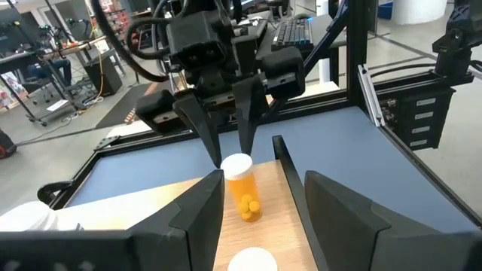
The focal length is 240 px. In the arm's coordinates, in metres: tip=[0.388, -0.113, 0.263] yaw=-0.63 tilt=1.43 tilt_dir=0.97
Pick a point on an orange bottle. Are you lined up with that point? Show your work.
Orange bottle: at (236, 165)
Going straight down, the gripper lands at: (277, 250)
Offset right in the picture ≈ -0.024 m
Offset up in the picture ≈ 0.086 m
Picture right, in the arm's axes = (cos(yaw), sin(yaw)) = (cos(-0.63), sin(-0.63)) = (0.808, -0.589)
Picture up, in the arm's axes = (-sin(yaw), cos(yaw)) = (0.589, 0.808)
Move = offset right × picture right + offset up × picture up = -0.024 × (0.808, -0.589) + 0.086 × (0.589, 0.808) = (0.031, 0.084) m
New position = tip + move = (0.388, -0.113) + (0.031, 0.084) = (0.419, -0.029) m
Distance to move = √(0.031² + 0.084²) = 0.090 m
Lined up (within 0.02 m)? 0.090 ≥ 0.02, so no
